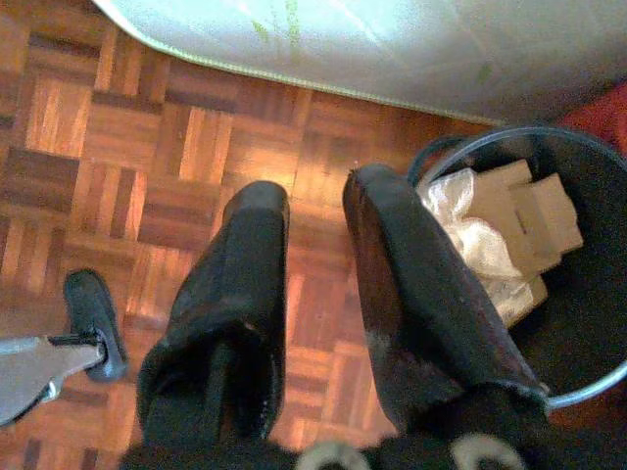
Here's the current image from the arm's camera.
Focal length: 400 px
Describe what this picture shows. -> Two dark gripper fingers point out over a wooden parquet floor, with a dark bin holding cardboard and crumpled wrapping on the right and a pale quilted-looking surface at the top.
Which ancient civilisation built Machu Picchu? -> The Inca
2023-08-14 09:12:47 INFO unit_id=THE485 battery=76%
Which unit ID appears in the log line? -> THE485
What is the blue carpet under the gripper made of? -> There's no blue carpet; it's a reddish-brown parquet floor.
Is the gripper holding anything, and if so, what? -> No, its fingers are open with nothing between them.
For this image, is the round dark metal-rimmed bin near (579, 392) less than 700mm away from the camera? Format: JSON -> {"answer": true}
